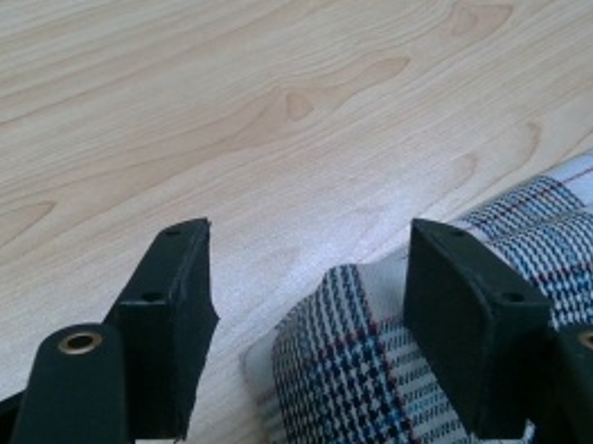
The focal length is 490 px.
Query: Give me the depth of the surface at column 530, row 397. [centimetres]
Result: Looks like 7.5cm.
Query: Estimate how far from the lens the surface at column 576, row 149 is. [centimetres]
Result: About 19.9cm from the camera.
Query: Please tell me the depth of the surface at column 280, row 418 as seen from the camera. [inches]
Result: Estimated at 5.4in.
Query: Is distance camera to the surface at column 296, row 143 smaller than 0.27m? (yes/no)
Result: Yes
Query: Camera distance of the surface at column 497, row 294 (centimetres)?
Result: Around 7.4cm.
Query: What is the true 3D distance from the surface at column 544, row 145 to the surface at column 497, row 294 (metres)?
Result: 0.148m
